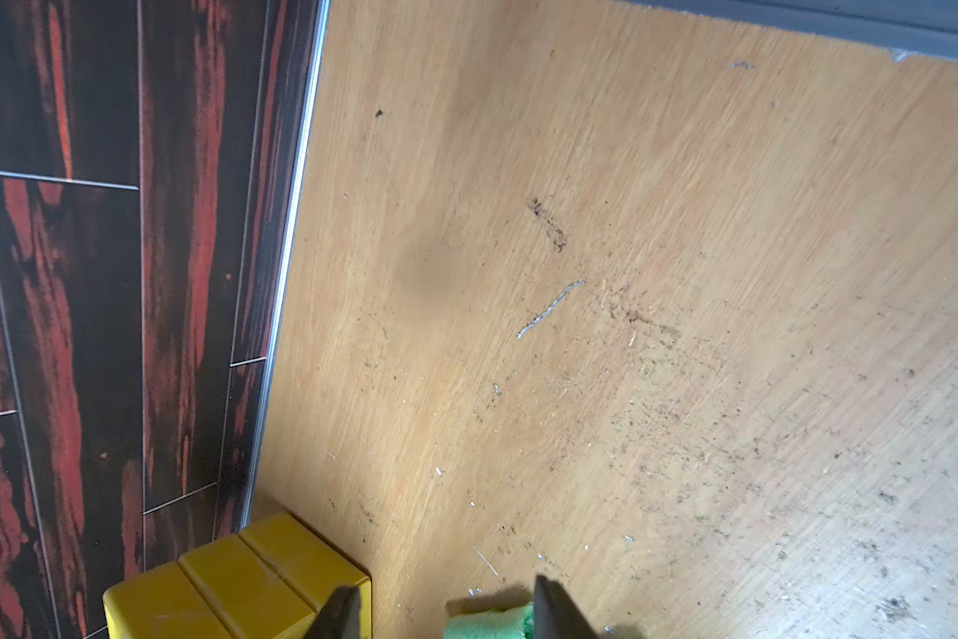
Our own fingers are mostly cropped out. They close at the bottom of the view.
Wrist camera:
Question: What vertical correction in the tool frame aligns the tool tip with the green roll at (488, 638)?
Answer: Down 26.1 cm.

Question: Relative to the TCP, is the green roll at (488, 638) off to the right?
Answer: Yep.

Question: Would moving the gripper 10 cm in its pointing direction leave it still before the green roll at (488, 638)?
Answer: Yep.

